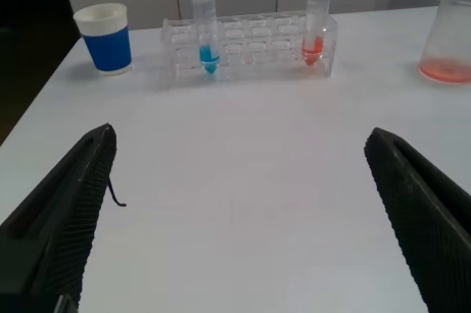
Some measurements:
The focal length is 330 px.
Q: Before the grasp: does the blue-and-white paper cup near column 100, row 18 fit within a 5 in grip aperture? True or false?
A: true
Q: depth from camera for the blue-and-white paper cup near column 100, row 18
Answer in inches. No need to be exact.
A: That's 20 in.
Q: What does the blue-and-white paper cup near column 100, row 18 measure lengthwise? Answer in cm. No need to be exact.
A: Approximately 11 cm.
